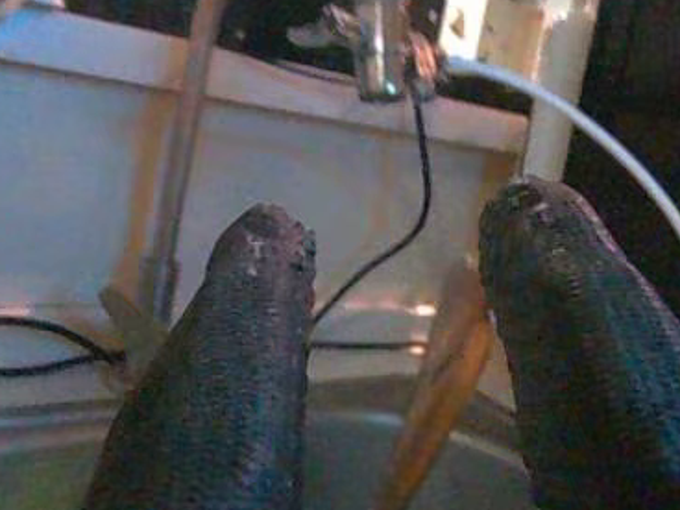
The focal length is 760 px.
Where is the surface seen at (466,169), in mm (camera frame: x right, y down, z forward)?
(120, -81, 707)

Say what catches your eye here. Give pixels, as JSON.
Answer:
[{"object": "utensil", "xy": [427, 414]}]

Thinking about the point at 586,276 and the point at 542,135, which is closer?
the point at 586,276

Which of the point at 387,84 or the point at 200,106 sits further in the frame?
the point at 200,106

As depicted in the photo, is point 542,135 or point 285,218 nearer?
point 285,218

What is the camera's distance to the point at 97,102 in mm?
478

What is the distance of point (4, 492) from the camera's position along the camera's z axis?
1.392 feet

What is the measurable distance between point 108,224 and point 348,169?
0.204 metres

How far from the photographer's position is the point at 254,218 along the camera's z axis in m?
0.099

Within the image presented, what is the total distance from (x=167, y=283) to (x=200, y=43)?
157 millimetres

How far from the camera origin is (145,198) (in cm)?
51.6

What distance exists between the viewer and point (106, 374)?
1.659 ft

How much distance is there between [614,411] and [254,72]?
0.483 m

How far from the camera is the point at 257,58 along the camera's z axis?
1.705 feet

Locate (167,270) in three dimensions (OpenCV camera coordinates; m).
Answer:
(-0.113, 0.010, 0.490)

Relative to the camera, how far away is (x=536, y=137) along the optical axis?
0.633 metres

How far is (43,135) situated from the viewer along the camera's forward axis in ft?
1.515

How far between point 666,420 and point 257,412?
0.112 ft
